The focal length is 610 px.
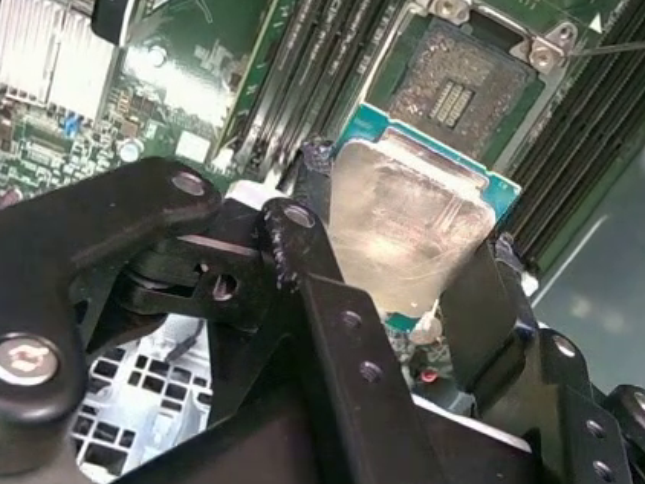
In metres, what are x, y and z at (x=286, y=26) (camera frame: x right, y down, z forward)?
(-0.014, -0.086, 0.245)

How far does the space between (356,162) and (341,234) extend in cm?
1.8

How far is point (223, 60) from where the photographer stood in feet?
0.849

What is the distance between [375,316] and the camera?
0.296 feet

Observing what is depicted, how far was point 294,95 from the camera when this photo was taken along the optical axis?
0.860ft

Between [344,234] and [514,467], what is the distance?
7.5cm

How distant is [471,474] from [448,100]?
0.206 m

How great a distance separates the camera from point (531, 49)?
24.8 centimetres

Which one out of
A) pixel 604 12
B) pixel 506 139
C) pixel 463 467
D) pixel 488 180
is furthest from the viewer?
pixel 506 139

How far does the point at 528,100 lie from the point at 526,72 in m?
0.013

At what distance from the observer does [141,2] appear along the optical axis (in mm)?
181

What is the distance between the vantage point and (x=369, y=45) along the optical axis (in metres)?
0.251

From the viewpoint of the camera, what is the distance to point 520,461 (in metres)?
0.086

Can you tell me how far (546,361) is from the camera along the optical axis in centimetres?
11.0

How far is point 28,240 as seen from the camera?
77 millimetres

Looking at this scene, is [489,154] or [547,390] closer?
[547,390]

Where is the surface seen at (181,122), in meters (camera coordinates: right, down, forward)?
(-0.062, -0.053, 0.273)

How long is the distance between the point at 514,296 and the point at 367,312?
55 mm

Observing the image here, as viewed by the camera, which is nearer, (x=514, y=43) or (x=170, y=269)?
(x=170, y=269)

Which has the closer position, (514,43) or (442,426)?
(442,426)

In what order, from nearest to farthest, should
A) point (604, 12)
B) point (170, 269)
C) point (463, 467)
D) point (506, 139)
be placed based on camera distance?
point (463, 467)
point (170, 269)
point (604, 12)
point (506, 139)

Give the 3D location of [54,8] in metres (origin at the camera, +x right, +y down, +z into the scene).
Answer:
(-0.103, -0.090, 0.241)

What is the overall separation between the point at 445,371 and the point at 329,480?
292mm
